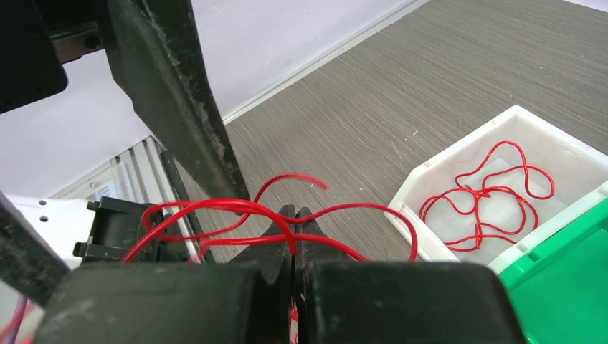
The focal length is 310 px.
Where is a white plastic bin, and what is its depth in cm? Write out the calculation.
Pixel: (573, 163)
Endpoints: (418, 247), (574, 138)
Span in pixels = sqrt((574 - 418)^2 + (247 - 138)^2) = 190 px
Physical span: about 18.1 cm
Depth = focal length * physical span / span in pixels = 310 * 18.1 / 190 = 29.5 cm
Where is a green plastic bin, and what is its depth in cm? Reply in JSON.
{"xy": [556, 279], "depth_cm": 30.0}
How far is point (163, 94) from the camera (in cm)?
9.1
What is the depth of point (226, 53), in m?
0.578
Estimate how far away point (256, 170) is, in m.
0.489
